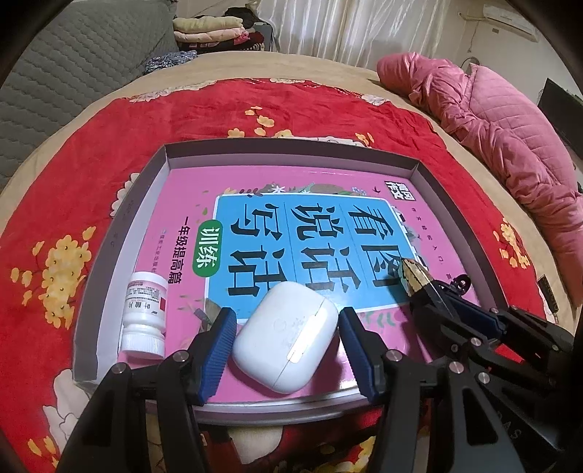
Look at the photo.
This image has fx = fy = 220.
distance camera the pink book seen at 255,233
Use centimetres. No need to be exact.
About 17 cm from the camera.

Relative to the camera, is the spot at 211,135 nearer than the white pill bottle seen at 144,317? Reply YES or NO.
NO.

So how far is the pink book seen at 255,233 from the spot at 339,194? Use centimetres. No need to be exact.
Somewhere around 9 cm.

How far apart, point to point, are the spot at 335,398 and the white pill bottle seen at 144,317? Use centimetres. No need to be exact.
Close to 11 cm.

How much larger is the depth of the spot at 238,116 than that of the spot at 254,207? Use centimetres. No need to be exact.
It's 7 cm farther away.

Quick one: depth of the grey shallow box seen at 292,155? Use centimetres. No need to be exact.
It's about 22 cm away.

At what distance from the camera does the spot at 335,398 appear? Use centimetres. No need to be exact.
Approximately 11 cm.

